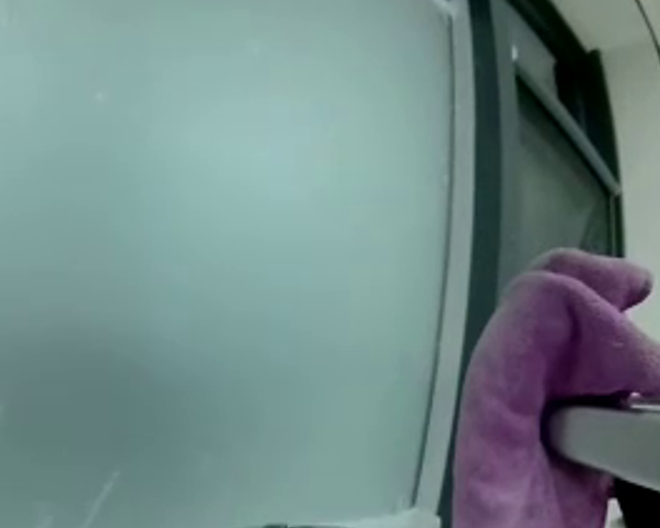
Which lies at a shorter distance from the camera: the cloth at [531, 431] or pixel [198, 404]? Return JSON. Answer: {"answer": "cloth at [531, 431]"}
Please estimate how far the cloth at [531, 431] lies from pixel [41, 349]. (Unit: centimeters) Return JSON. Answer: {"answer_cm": 44.4}
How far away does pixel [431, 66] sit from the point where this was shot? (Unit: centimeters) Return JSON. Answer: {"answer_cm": 83.3}
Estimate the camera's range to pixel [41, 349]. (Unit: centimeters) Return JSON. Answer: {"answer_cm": 33.3}
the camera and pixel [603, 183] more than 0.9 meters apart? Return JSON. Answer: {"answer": true}
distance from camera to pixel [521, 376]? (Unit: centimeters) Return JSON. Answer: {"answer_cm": 14.3}
